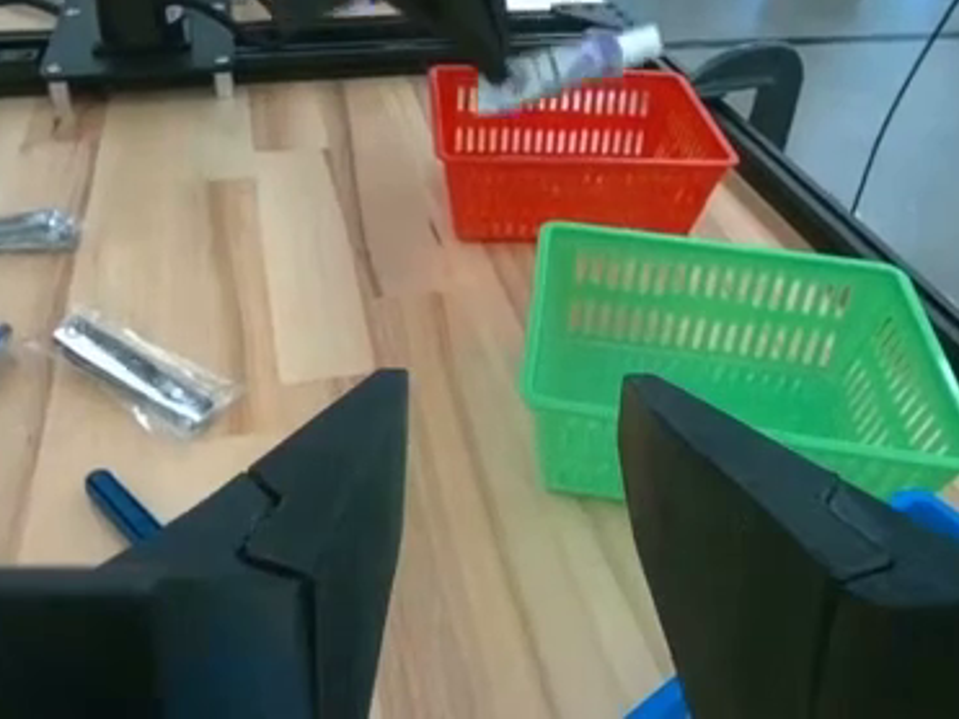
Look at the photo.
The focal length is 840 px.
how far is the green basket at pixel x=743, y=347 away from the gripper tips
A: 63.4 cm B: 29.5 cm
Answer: B
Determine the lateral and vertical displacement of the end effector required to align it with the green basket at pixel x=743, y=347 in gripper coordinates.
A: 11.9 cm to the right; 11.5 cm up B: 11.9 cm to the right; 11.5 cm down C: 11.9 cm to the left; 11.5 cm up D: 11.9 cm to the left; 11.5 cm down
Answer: B
